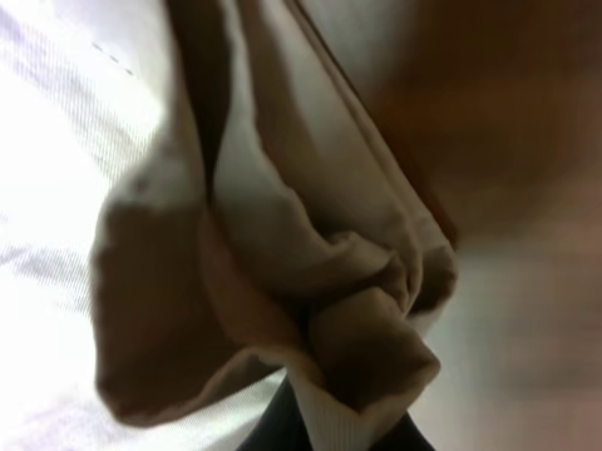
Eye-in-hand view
The distance from the camera to the point at (567,360) comes out to 9.4 cm.
The z-distance from the camera to the point at (343,70) is 9.0 cm.
From where the picture was taken, the point at (415,177) is about 8.9 cm away.
Depth comparison of the point at (543,382) and the point at (196,350): the farther is the point at (196,350).
Measured point to point, the point at (543,382) and the point at (415,177) are 6.4 cm apart.
Looking through the camera, the point at (442,331) is about 10.0 cm away.
Seen from the camera, the point at (274,58) lies at a depth of 9.4 cm.
